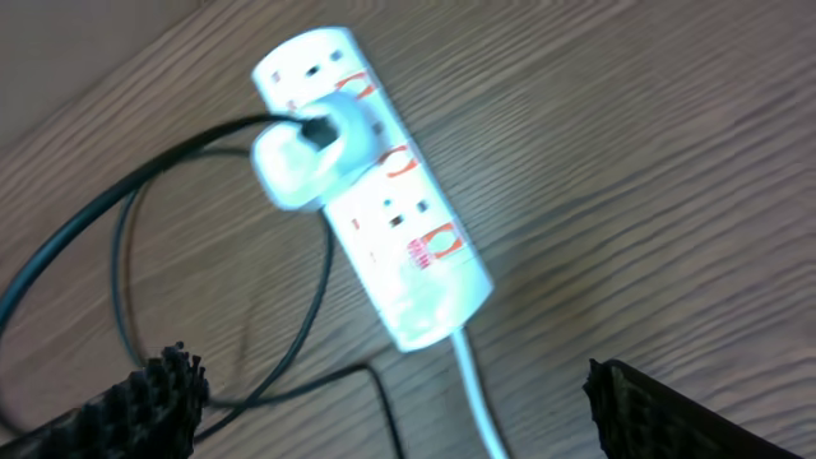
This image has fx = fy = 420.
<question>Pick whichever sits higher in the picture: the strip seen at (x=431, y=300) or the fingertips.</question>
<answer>the strip seen at (x=431, y=300)</answer>
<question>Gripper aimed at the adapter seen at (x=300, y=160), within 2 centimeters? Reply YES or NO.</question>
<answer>NO</answer>
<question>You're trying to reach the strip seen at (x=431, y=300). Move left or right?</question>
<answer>right</answer>
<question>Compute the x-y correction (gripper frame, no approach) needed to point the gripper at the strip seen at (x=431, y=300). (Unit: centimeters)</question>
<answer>1.5 right and 6.8 down</answer>
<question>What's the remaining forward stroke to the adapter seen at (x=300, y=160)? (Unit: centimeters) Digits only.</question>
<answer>14.9</answer>
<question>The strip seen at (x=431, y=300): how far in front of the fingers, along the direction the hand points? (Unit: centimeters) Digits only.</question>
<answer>13.1</answer>
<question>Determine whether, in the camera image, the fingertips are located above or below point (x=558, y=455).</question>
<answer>above</answer>
